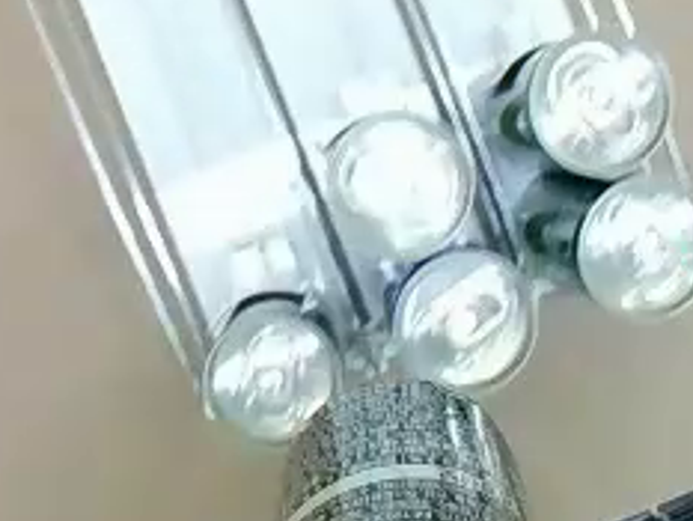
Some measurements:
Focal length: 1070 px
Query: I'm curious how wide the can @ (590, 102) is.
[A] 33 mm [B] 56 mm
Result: [B]
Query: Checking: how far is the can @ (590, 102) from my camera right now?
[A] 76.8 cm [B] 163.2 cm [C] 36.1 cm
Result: [C]
